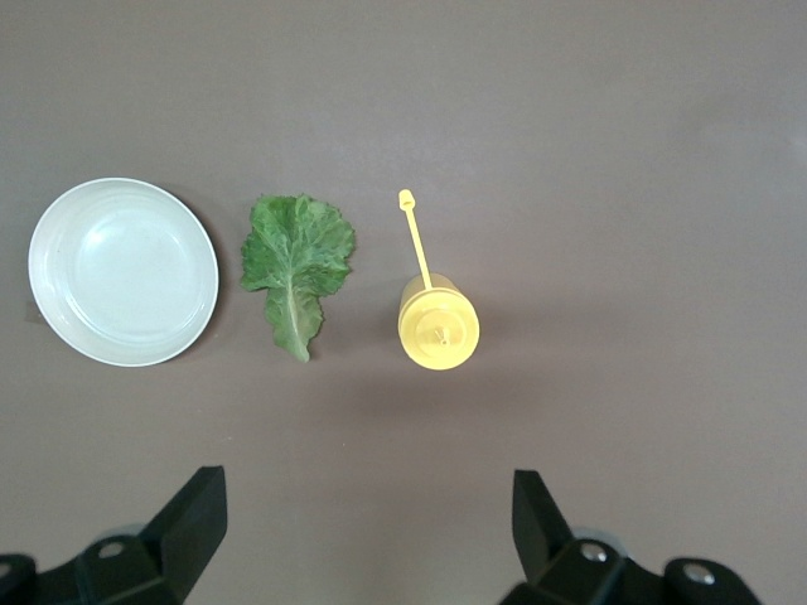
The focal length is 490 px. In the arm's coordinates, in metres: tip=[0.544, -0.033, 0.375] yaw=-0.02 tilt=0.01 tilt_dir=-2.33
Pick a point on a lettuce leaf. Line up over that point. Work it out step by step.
Lettuce leaf: pixel (299, 267)
Where the gripper would land: (395, 317)
Gap right in the picture ≈ -0.099 m
Gap up in the picture ≈ 0.056 m
Picture right, in the arm's axes = (cos(yaw), sin(yaw)) = (cos(-0.02), sin(-0.02)) = (1.000, -0.020)
Picture up, in the arm's axes = (-sin(yaw), cos(yaw)) = (0.020, 1.000)
Move = gap right * picture right + gap up * picture up = -0.099 * (1.000, -0.020) + 0.056 * (0.020, 1.000) = (-0.098, 0.058) m
New position = tip + move = (0.544, -0.033) + (-0.098, 0.058) = (0.446, 0.025) m
Length of the move = sqrt((-0.098)^2 + 0.058^2) = 0.114 m
Lined up to begin with (within 0.02 m)? 0.114 >= 0.02, so no
